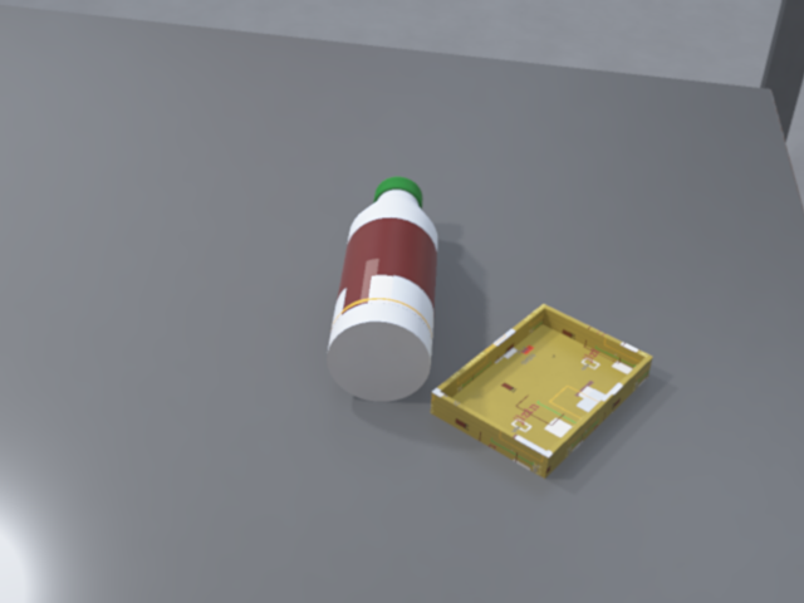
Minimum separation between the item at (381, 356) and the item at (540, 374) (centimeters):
0.7 cm
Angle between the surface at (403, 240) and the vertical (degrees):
73°
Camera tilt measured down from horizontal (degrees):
36°
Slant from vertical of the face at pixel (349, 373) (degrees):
0°
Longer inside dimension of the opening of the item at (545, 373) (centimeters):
9.6 cm
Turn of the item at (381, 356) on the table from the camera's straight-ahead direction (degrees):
2°
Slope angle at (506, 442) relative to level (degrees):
89°
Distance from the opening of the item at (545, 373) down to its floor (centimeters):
1.2 cm
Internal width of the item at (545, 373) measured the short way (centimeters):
6.5 cm
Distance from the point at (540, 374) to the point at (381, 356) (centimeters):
9.2 cm
